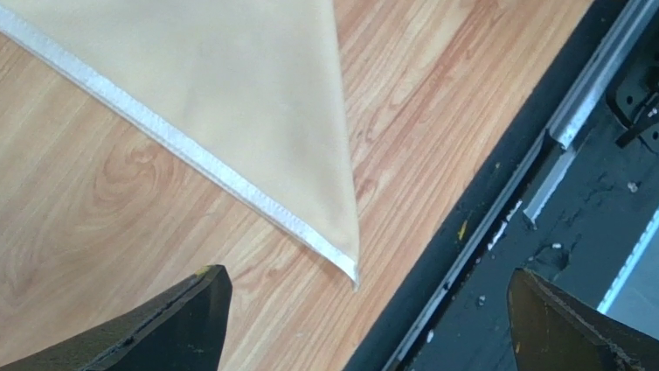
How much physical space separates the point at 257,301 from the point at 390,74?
0.487 feet

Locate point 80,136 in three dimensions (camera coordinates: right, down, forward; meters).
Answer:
(-0.115, -0.022, 0.272)

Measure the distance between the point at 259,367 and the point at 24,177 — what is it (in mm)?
154

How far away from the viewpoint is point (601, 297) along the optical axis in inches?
16.14

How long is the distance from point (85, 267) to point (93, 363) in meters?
0.212

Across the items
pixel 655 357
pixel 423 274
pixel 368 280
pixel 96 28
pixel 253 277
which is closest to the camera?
pixel 655 357

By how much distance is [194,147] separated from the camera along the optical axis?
0.292m

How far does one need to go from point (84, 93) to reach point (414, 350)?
0.799 ft

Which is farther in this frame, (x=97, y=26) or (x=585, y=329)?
(x=97, y=26)

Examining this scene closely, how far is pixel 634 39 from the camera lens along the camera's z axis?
39.4 cm

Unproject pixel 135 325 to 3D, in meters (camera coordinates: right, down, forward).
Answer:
(-0.034, 0.025, 0.102)

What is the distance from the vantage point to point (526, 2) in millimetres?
359

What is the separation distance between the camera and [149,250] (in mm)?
290

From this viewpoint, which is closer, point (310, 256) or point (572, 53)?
point (310, 256)

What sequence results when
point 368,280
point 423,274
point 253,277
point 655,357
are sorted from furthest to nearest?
point 423,274, point 368,280, point 253,277, point 655,357

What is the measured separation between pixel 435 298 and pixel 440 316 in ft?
0.045

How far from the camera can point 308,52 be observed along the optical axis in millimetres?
308

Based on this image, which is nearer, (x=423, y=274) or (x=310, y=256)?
(x=310, y=256)

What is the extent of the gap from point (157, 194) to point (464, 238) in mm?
200

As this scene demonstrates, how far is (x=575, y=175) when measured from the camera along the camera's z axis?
0.391 meters

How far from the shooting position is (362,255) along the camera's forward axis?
33.6 cm

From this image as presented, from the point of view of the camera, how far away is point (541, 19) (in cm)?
36.5

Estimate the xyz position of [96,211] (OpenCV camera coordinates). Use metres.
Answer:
(-0.111, 0.013, 0.279)
